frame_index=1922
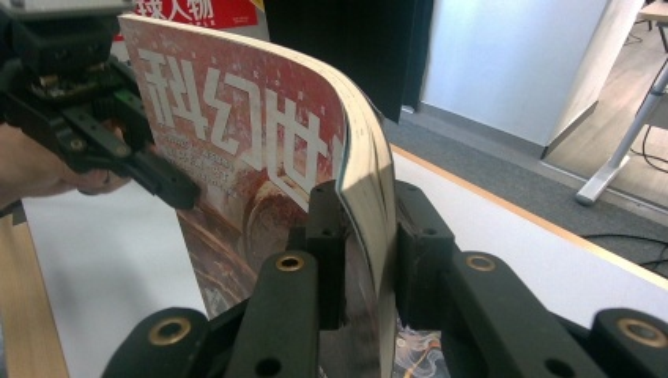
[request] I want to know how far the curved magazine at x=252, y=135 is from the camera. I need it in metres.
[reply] 0.15
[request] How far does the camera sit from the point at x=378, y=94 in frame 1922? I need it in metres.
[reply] 1.67
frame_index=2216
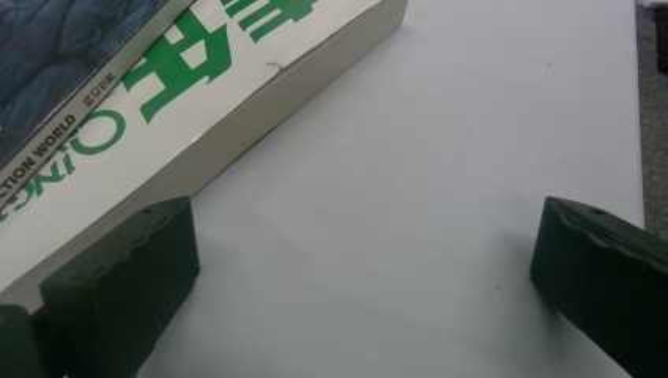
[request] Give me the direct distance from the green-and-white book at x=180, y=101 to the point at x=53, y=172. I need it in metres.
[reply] 0.04
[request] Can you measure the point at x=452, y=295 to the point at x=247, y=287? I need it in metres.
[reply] 0.06
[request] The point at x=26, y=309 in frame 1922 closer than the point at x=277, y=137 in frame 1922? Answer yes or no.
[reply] No.
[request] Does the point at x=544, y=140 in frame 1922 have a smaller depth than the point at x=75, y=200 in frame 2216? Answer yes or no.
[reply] No.
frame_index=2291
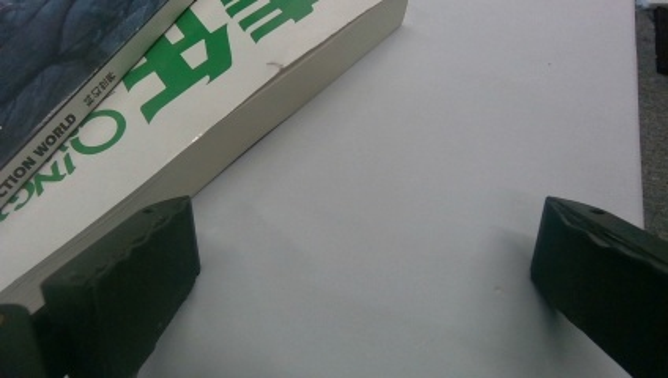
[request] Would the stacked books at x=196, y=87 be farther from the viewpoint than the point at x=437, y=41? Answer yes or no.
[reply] No.
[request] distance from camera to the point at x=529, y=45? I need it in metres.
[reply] 0.14
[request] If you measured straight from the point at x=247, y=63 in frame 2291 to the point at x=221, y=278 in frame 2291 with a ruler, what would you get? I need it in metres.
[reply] 0.06
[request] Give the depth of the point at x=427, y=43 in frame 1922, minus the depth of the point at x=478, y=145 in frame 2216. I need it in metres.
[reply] 1.78
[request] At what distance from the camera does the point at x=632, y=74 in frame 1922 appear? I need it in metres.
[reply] 2.59
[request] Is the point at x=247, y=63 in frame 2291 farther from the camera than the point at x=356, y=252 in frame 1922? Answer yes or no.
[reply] Yes.
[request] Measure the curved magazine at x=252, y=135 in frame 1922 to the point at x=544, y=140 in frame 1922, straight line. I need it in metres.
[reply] 1.89
